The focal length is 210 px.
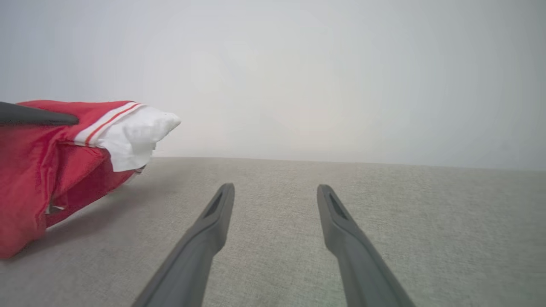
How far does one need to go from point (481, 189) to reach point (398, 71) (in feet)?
0.694

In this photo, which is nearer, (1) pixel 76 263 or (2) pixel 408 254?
(2) pixel 408 254

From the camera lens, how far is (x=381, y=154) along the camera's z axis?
41.5 centimetres

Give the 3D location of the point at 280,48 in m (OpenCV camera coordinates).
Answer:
(0.016, -0.192, 0.387)

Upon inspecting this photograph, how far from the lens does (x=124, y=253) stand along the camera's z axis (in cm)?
23.9

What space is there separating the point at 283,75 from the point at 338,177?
22.8 centimetres

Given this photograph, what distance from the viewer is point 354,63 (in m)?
0.358

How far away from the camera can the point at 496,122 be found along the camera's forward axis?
0.328m

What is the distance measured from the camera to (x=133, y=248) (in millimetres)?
243

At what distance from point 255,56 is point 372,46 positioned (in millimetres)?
209

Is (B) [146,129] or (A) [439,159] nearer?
(B) [146,129]

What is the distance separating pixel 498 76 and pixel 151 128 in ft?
1.655

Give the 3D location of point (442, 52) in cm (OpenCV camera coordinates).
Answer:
(26.2, -15.2, 31.1)

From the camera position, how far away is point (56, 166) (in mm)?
239

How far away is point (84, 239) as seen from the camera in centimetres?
27.7

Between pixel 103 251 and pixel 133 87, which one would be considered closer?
pixel 103 251

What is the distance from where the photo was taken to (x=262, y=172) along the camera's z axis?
33.7 centimetres

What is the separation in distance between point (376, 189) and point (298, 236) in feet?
0.384

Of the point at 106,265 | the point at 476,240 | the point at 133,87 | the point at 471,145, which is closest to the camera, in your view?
the point at 476,240

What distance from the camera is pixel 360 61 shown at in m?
0.353

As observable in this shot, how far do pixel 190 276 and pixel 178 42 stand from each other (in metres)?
0.505

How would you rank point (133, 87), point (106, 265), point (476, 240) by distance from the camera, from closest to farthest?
1. point (476, 240)
2. point (106, 265)
3. point (133, 87)

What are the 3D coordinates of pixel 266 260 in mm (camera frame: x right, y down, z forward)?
(-4, 101, 197)
